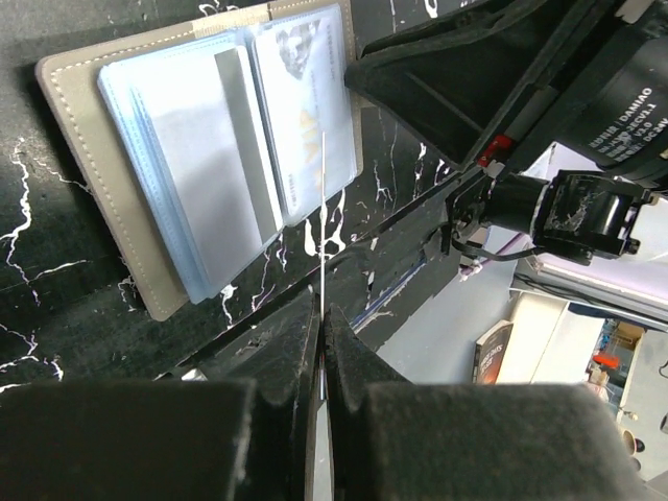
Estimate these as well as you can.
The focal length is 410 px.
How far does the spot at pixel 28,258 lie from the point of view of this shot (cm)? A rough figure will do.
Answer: It's roughly 14 cm from the lens.
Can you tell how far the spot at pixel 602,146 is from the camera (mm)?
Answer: 176 mm from the camera.
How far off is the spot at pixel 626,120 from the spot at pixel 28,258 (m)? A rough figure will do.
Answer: My estimate is 0.23 m.
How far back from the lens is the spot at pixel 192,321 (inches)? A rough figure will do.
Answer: Roughly 8 in from the viewpoint.
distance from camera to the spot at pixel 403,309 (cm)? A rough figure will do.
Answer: 39 cm, roughly.
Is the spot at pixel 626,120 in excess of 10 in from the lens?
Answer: Nope.
